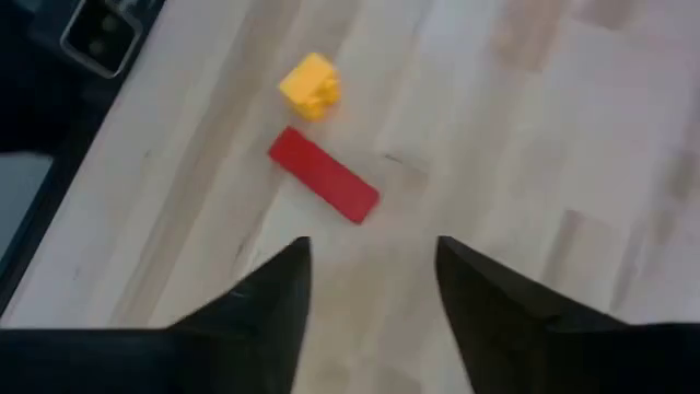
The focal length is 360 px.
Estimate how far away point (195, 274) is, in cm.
23.7
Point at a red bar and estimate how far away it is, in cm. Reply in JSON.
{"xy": [326, 174], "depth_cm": 22.9}
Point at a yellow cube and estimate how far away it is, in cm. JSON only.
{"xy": [310, 84], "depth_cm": 21.7}
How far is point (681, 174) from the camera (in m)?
0.227
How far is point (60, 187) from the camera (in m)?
0.250
